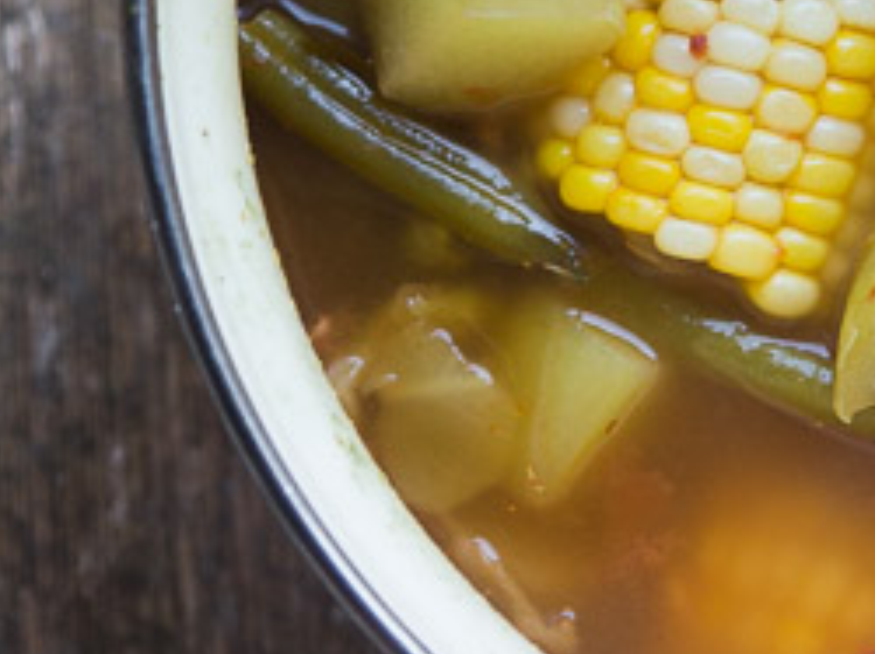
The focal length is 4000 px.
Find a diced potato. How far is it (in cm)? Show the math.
Location: (488, 19)
Opposite edges: (365, 26), (624, 5)
Apparent size = √((624 − 365)² + (26 − 5)²) = 260 px
True size ≈ 3.0 cm
Depth = focal length × true size / apparent size = 4000 × 3.0 / 260 = 46.2 cm
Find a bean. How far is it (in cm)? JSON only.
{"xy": [719, 333], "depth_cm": 46.1}
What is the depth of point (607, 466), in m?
0.46
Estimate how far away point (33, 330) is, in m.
0.52
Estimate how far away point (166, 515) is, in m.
0.52
